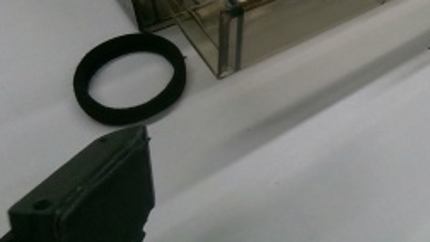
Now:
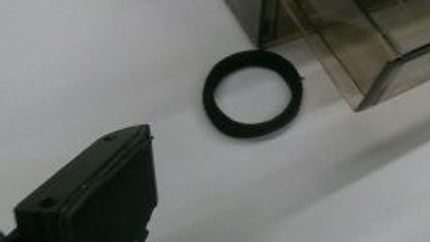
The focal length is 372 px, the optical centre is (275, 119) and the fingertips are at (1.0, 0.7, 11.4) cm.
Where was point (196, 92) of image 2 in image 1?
[69, 83]
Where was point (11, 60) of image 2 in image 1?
out of view
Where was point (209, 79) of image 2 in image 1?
[80, 68]
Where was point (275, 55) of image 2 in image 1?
[157, 37]
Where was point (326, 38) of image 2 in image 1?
[193, 12]
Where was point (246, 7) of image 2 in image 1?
out of view
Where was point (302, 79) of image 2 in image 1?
[185, 58]
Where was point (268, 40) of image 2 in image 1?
[151, 23]
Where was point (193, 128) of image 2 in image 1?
[65, 121]
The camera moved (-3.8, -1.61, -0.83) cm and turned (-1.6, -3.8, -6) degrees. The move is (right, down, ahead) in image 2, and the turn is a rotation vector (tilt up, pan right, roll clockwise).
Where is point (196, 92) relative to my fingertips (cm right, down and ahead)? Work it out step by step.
Match in image 1: (69, 83)
Lens distortion: small
Without the rotation = (69, 83) rotated by (1.6, 3.8, 6) degrees = (105, 54)
Disparity in x = 105 − 196 = -91 px
Pixels from centre = 105 − 275 = -170 px
Depth = (focal length × move right − pixels from centre × move ahead) / disparity = (372 × (-3.8) − (-170) × (-0.83)) / (-91) = (-1413.6 − 141.1) / (-91) = -1554.7 / (-91) = 17.1 cm
Right of the camera = (x − centre x) × depth / focal length = (196 − 275) × 17.1 / 372 = -3.6 cm
Down from the camera = (y − centre y) × depth / focal length = (92 − 119) × 17.1 / 372 = -1.2 cm
Offset = (right, down, depth) − fingertips = (-3.6, -1.2, 17.1) − (1.0, 0.7, 11.4) = (-4.6, -1.9, 5.7) cm
If I closed now, would that point be between the fingertips? no
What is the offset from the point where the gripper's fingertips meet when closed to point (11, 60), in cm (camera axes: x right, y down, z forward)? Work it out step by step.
Match in image 1: out of view, so can't triangulate
Depth ≈ 16.8 cm
Right of the camera ≈ -12.1 cm
Down from the camera ≈ -2.7 cm
Offset = (right, down, depth) − fingertips = (-12.1, -2.7, 16.8) − (1.0, 0.7, 11.4) = (-13.1, -3.4, 5.4) cm
If I closed now, would that point be between the fingertips? no
